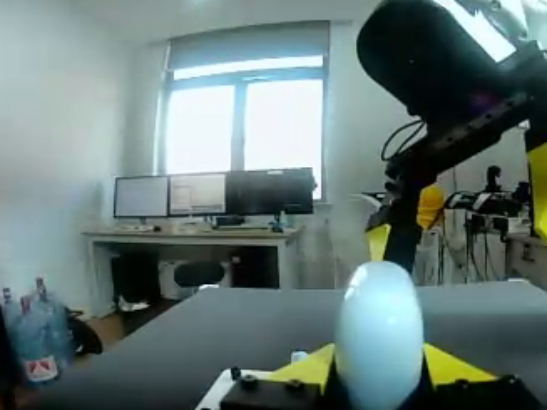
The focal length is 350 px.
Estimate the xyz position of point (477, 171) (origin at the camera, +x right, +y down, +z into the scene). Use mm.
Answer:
(1587, -280, 2428)

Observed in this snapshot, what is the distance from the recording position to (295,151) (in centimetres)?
292.2

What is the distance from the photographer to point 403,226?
0.608 feet

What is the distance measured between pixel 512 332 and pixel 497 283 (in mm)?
282

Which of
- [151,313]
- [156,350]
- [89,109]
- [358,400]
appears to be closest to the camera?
[358,400]

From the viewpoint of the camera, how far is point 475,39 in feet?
0.50

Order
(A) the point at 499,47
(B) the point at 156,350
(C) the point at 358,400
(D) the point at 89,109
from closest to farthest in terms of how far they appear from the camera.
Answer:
(C) the point at 358,400 → (A) the point at 499,47 → (B) the point at 156,350 → (D) the point at 89,109

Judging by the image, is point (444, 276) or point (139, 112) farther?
point (139, 112)

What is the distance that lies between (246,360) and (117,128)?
302.0cm

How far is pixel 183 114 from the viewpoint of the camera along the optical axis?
10.394 feet

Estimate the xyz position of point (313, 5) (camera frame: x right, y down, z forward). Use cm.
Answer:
(23.1, -164.8, 259.2)

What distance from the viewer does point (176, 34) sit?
9.828 ft

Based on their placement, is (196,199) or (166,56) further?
(166,56)

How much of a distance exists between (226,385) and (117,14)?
3255mm

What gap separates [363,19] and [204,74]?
151.6 centimetres

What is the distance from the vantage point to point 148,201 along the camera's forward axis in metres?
2.71

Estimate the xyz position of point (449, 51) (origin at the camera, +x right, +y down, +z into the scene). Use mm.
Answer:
(90, -86, 160)

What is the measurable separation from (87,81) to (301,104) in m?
1.88

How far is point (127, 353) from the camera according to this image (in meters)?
0.39

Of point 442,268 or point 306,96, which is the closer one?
point 442,268

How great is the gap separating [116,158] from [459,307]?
302.9 cm

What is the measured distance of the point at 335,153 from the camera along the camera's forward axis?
2.80m

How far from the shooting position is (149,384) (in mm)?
319
